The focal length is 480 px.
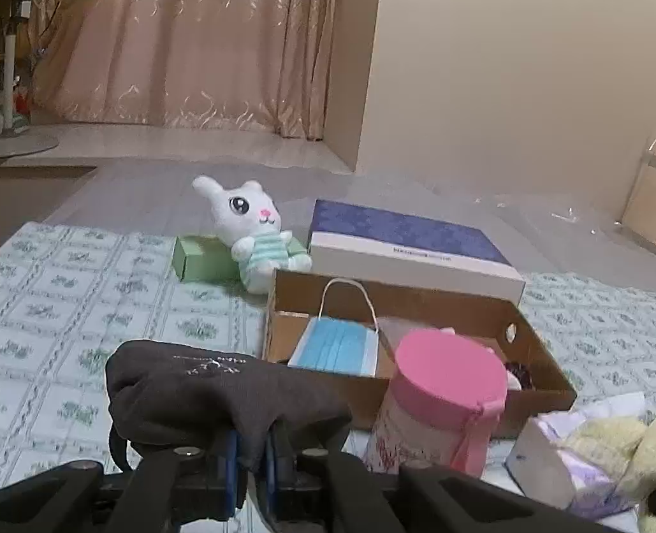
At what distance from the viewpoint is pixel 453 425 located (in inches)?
12.06

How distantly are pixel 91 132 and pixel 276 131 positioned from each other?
84.4 cm

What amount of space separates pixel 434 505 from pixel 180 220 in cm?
86.2

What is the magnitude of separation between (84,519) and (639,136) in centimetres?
220.4

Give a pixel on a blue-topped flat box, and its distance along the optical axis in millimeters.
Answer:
(407,248), 766 millimeters

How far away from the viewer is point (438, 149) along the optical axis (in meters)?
1.561

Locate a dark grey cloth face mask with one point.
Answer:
[214,398]

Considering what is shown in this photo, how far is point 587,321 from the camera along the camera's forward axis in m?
0.769

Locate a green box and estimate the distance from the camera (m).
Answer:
(204, 257), 0.660 m

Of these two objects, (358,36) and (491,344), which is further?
(358,36)

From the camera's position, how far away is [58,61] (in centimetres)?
181.2

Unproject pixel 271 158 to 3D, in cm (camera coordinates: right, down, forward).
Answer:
(-18.9, -38.1, 163.3)

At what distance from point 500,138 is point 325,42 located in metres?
0.897

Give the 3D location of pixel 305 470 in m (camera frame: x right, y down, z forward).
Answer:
(-0.004, 0.044, 0.096)

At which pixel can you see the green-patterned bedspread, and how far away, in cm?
(10, 317), 47.7 cm

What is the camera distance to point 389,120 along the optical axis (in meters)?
1.498

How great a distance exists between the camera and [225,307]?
2.011ft

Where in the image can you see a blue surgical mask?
[338,343]

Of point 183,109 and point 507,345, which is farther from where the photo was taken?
point 183,109

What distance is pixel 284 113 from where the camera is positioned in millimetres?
2118

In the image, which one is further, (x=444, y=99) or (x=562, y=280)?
(x=444, y=99)

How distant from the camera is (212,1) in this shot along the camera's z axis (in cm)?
188.2
